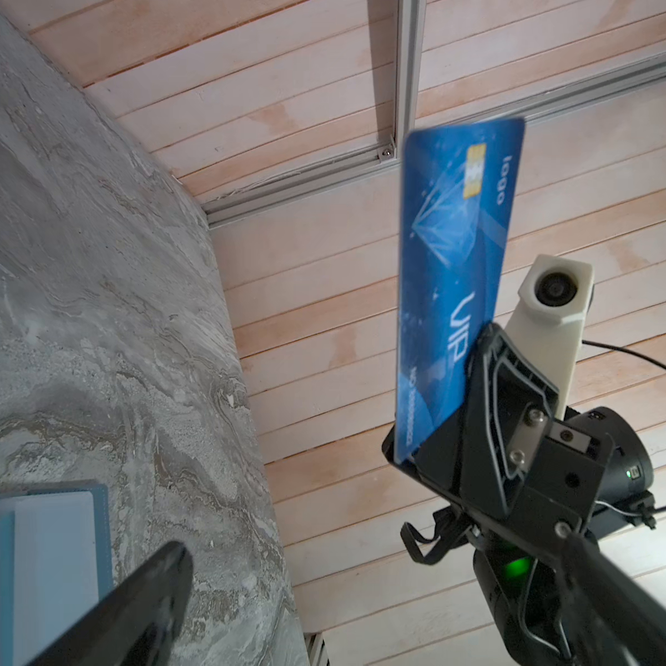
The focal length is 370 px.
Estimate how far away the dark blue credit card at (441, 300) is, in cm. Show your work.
Physical size ~ 8.1 cm
Opposite edges: (421, 443), (466, 125)
Size in the image = sqrt((466 - 421)**2 + (443 - 125)**2) = 321 px
Depth = focal length * physical size / size in the image = 370 * 8.1 / 321 = 9.3 cm
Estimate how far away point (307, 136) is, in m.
0.628
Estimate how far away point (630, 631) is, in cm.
6.7
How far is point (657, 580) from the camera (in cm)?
63.7
